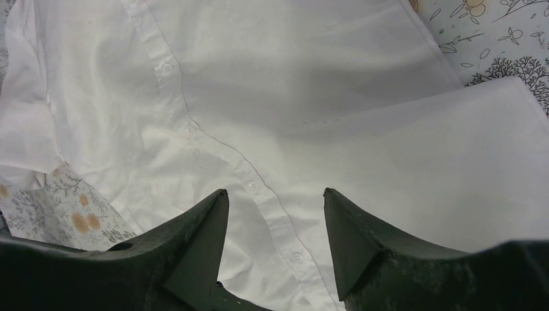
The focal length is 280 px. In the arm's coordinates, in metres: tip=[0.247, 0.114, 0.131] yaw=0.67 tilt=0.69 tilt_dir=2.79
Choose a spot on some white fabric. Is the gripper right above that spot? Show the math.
White fabric: pixel (191, 97)
Spot straight below the gripper: (329, 141)
Gap right in the image: about -0.140 m
Gap up in the image: about 0.037 m
Image right, in the arm's axes = (cos(yaw), sin(yaw)) = (cos(0.67), sin(0.67)) = (0.784, 0.621)
Image up, in the arm's axes = (-sin(yaw), cos(yaw)) = (-0.621, 0.784)
Move = gap right * image right + gap up * image up = -0.140 * (0.784, 0.621) + 0.037 * (-0.621, 0.784) = (-0.133, -0.058) m
Target = tip + move = (0.247, 0.114) + (-0.133, -0.058) = (0.114, 0.056) m
Length of the move = sqrt((-0.133)^2 + (-0.058)^2) = 0.145 m
Lined up (within 0.02 m)? 0.145 >= 0.02, so no
